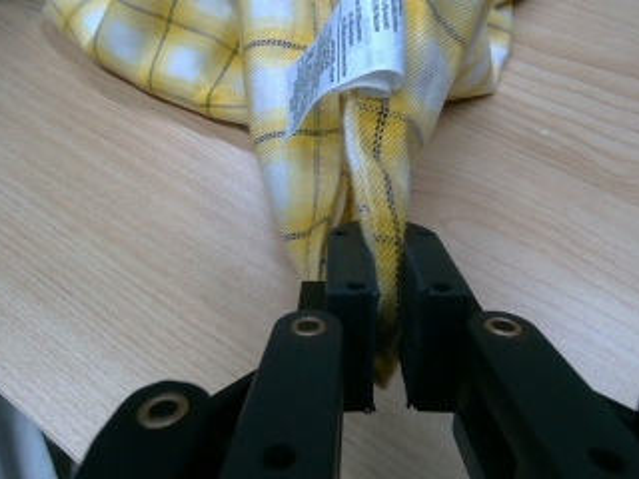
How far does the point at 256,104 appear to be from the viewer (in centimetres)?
14.3

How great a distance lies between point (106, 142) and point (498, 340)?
0.174 m

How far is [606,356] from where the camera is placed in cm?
13.1

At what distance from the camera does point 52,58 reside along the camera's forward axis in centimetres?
21.2

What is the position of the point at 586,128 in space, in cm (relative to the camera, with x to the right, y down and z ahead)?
(11.2, -4.7, 17.7)

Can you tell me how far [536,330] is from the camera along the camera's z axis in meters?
0.070

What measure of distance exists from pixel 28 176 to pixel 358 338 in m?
0.162

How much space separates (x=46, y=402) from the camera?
0.131 metres

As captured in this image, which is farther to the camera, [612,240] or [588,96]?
[588,96]

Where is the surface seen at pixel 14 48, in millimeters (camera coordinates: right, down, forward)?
(-150, -94, 217)

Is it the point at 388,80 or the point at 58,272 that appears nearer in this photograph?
the point at 388,80

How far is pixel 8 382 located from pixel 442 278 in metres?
0.134

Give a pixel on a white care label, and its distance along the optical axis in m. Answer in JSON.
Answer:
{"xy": [346, 50], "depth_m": 0.092}

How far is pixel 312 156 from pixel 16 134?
147 mm

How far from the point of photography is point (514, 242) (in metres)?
0.152

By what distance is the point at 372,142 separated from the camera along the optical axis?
0.310ft

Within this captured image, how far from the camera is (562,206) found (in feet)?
0.520

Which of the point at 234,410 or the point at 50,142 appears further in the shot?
the point at 50,142
